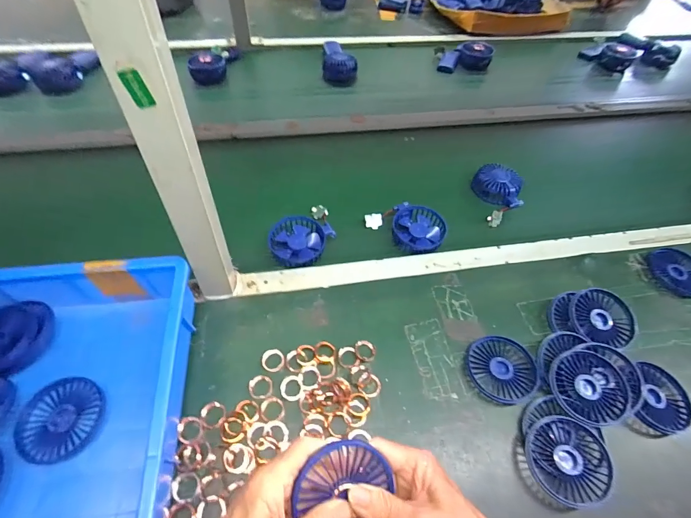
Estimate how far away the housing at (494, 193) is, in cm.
68.9
